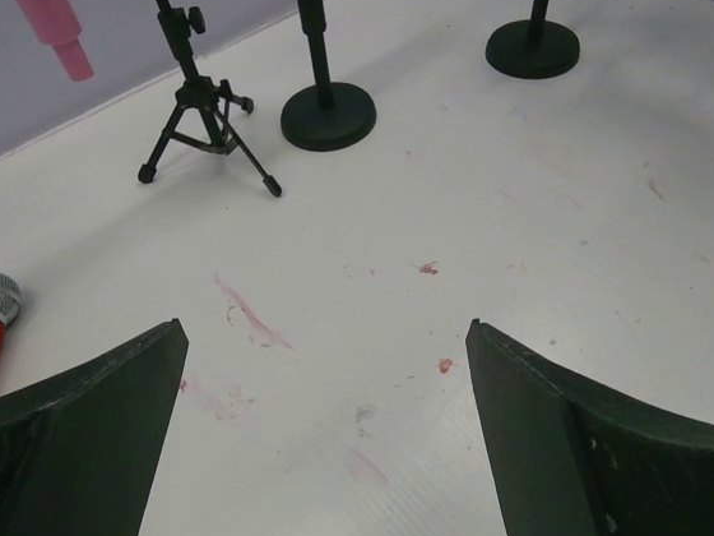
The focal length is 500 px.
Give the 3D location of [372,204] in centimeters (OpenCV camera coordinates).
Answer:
(1.5, -6.2, 49.4)

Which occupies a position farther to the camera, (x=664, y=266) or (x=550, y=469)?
(x=664, y=266)

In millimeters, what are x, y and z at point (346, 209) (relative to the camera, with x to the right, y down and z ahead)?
(-11, -57, 494)

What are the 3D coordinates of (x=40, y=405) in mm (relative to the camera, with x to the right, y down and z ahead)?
(-56, 24, 85)

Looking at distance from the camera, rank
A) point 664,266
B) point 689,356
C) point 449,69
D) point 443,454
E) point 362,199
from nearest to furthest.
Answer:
point 443,454, point 689,356, point 664,266, point 362,199, point 449,69

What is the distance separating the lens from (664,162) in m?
0.49

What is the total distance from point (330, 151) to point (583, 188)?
0.851 feet

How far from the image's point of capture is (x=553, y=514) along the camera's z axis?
0.09 m

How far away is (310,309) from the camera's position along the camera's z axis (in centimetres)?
42.9

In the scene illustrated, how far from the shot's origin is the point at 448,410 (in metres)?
0.37

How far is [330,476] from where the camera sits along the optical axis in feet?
1.13

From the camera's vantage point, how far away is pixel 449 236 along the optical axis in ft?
1.51

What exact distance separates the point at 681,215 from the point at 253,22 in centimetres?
61.1

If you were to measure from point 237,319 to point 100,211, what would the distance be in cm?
22.3

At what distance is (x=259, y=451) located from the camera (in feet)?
1.18

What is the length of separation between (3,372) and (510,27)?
66.7 cm

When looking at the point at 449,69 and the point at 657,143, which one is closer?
the point at 657,143

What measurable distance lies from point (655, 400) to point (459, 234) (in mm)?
203

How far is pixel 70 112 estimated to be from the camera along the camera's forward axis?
63.6 centimetres

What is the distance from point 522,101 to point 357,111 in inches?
7.35

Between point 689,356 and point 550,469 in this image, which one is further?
point 689,356

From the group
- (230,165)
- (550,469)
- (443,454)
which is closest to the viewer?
(550,469)

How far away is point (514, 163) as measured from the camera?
0.51 metres
